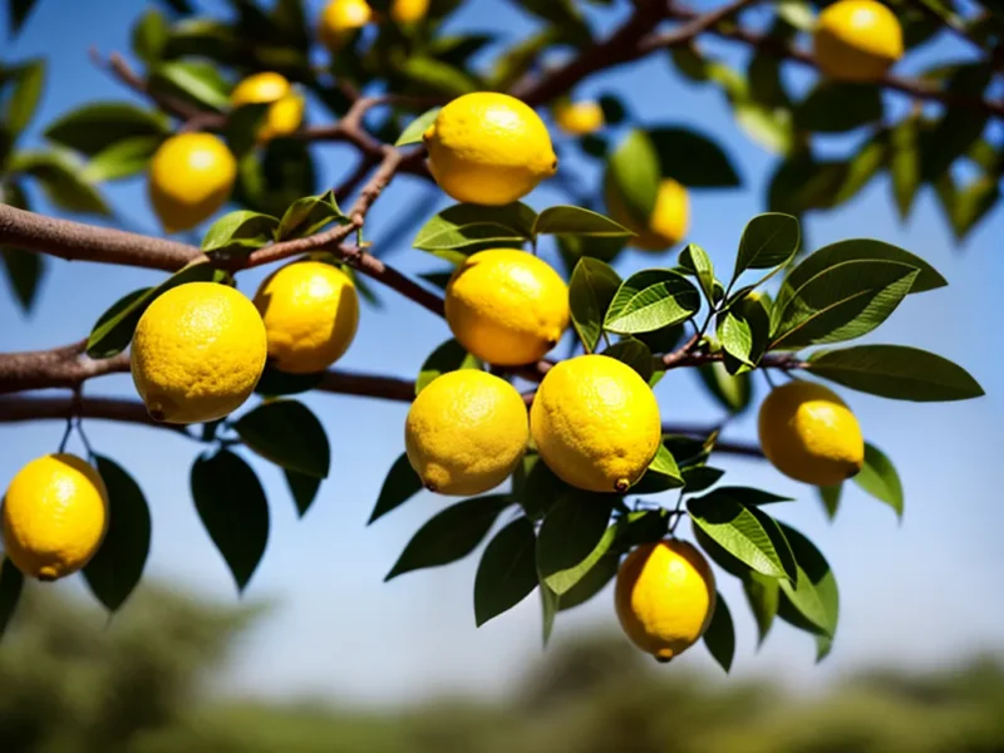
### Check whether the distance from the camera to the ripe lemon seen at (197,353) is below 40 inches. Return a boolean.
True

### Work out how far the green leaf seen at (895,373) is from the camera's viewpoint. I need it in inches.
29.7

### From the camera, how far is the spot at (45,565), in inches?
28.9

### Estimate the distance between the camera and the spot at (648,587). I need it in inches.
28.3

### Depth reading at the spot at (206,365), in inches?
25.2

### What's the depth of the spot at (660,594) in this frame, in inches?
28.1

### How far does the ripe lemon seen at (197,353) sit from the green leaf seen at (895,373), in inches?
14.2

